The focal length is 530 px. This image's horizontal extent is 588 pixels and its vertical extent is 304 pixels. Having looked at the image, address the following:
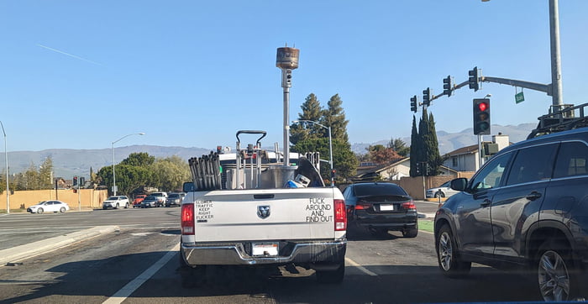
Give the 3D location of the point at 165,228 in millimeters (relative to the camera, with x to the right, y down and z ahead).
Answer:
(-4931, 2907, 20328)

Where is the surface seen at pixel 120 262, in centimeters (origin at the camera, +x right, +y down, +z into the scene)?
(-348, 222, 1067)

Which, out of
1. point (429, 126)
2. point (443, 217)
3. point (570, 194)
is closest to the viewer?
point (570, 194)

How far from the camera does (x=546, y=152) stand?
578cm

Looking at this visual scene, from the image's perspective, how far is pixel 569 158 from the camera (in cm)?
530

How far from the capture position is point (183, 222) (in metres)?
6.80

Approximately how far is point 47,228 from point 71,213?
23179 millimetres

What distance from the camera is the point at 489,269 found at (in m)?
8.52

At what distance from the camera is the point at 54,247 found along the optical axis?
14.1 meters

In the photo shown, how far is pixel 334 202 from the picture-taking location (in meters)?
6.95

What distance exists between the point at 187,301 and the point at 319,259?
69.3 inches

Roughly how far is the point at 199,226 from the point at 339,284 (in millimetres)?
2233

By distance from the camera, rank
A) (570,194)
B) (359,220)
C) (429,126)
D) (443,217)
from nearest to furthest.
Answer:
1. (570,194)
2. (443,217)
3. (359,220)
4. (429,126)

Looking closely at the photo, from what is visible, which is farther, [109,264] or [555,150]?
[109,264]

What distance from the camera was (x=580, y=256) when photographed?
15.6 feet

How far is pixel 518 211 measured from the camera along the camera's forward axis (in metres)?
5.84

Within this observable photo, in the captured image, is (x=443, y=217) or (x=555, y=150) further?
(x=443, y=217)

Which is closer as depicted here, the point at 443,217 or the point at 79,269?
the point at 443,217

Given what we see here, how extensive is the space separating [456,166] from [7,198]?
47.4 metres

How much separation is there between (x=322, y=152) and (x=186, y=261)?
69.9m

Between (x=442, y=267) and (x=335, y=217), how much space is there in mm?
2300

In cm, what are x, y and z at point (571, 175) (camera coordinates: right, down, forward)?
(269, 23, 515)

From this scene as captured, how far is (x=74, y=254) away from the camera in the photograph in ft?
40.6
